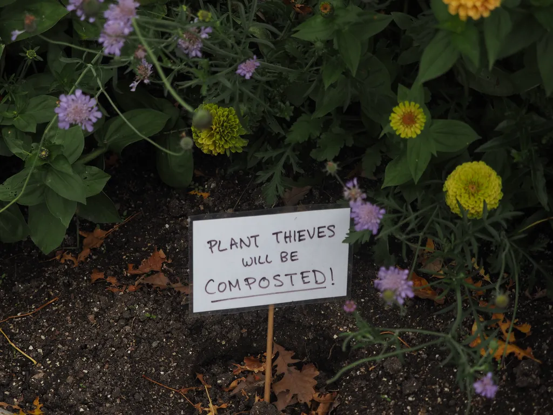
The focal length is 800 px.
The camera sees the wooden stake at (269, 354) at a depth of 102.3 centimetres.
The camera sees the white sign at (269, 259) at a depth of 100.4 centimetres.
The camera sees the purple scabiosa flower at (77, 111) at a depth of 89.0 centimetres.
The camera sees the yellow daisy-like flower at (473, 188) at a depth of 91.6 centimetres.
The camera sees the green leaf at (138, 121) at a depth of 111.9 centimetres.
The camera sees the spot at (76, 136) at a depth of 104.5 centimetres.
